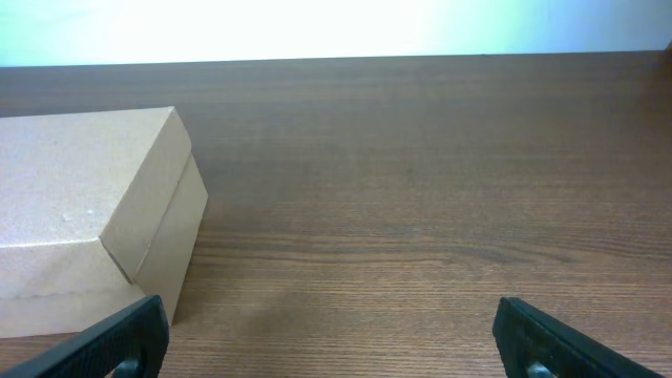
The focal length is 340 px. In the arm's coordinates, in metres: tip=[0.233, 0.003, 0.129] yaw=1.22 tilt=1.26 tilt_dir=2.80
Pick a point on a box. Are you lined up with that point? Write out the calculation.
Box: at (84, 210)
Where the gripper would land, going straight down: below the image
Error right in the image ≈ -0.138 m
Error up in the image ≈ 0.080 m
Image right, in the arm's axes = (cos(yaw), sin(yaw)) = (cos(1.22), sin(1.22)) = (0.344, 0.939)
Image up, in the arm's axes = (-sin(yaw), cos(yaw)) = (-0.939, 0.344)
Move = error right × image right + error up × image up = -0.138 × (0.344, 0.939) + 0.080 × (-0.939, 0.344) = (-0.123, -0.102) m
New position = tip + move = (0.233, 0.003) + (-0.123, -0.102) = (0.110, -0.099) m
Length of the move = √((-0.123)² + (-0.102)²) = 0.160 m
Lined up (within 0.02 m)? 0.160 ≥ 0.02, so no
